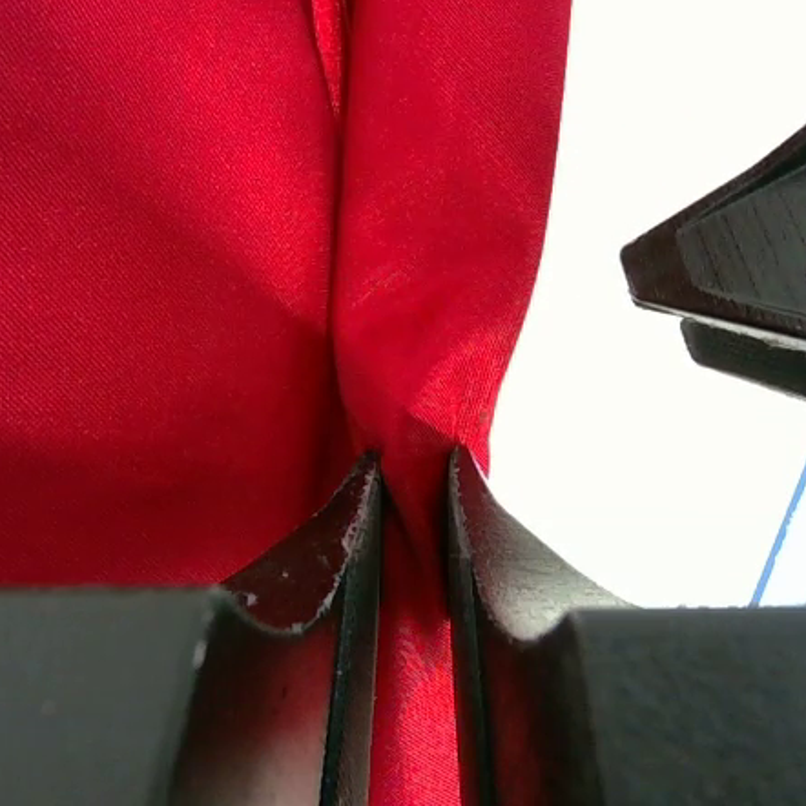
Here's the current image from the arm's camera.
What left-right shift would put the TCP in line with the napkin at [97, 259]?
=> Left by 0.047m
